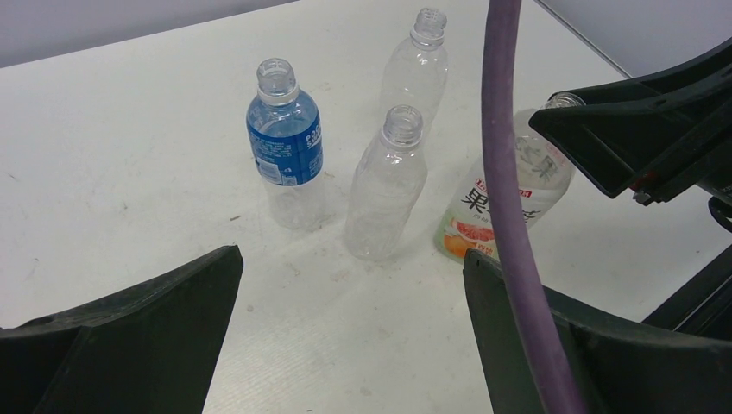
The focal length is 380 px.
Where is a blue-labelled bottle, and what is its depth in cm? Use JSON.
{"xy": [283, 116], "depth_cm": 29.2}
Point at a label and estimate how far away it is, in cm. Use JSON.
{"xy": [288, 155], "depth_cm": 31.4}
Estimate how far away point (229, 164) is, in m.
0.470
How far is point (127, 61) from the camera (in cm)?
52.8
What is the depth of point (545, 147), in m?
0.291
